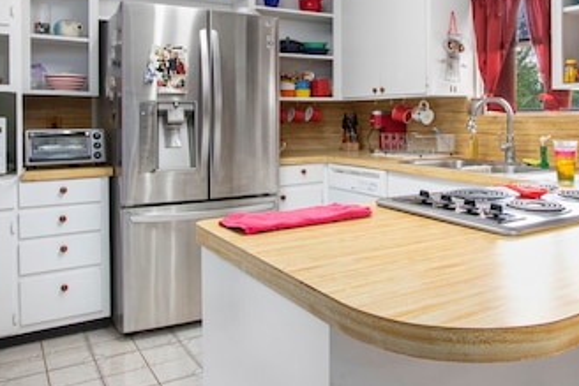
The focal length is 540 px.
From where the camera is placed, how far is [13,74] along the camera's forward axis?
9.95ft

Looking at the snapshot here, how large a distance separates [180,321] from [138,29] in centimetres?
167

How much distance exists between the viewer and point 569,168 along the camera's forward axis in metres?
2.27

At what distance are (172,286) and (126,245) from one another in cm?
35

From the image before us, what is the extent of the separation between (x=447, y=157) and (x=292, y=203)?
1082 millimetres

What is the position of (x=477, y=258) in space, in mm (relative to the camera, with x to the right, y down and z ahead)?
(370, 126, 1056)

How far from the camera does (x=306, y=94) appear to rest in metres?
4.12

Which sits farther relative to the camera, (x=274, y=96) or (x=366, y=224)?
(x=274, y=96)

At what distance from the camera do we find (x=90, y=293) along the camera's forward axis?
3309 mm

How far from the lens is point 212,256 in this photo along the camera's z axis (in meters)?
1.43

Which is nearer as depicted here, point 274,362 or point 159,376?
point 274,362

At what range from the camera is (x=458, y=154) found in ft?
11.7

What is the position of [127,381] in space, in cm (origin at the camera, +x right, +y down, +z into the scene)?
(-72, 85, 273)

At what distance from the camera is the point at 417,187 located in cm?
298

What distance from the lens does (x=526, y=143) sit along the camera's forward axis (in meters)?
3.05

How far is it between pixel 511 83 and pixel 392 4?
0.95m

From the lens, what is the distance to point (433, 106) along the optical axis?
3.78 m

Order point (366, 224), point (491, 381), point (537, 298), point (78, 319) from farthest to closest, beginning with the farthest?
1. point (78, 319)
2. point (366, 224)
3. point (491, 381)
4. point (537, 298)

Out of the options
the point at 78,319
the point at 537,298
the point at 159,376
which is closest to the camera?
the point at 537,298

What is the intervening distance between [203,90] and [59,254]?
3.87 feet

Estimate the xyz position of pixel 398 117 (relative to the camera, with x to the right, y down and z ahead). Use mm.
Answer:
(796, -556, 3866)

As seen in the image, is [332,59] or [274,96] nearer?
[274,96]

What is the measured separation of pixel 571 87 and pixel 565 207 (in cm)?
117
